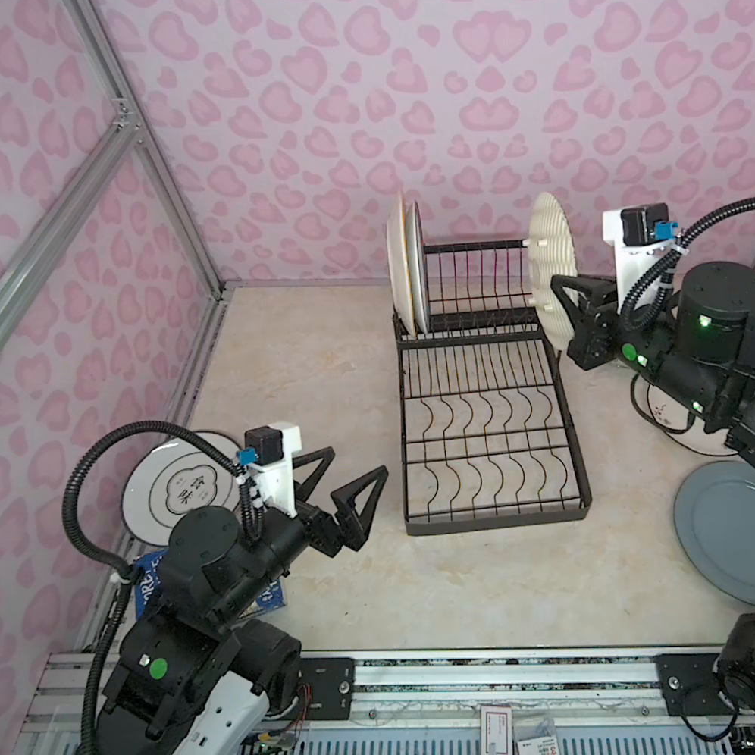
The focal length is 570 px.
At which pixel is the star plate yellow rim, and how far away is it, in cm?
(397, 236), 72.5 cm
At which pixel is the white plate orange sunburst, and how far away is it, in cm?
(421, 296), 92.4 cm
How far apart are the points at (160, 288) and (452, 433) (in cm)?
62.0
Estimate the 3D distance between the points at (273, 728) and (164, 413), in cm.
59.3
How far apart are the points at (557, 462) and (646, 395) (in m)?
0.224
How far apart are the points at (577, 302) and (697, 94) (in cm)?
59.9
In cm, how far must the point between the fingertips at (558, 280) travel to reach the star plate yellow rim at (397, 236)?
23.9
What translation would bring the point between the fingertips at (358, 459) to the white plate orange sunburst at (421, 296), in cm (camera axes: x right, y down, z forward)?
5.9, -20.6, 26.0
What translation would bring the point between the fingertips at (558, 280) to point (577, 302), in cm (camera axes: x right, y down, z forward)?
1.7, 2.3, -1.3
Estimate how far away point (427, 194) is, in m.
1.101
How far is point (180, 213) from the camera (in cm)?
109.2
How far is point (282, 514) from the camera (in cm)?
57.7
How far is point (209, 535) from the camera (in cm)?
48.5
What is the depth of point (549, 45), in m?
0.900
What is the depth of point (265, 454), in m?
0.549
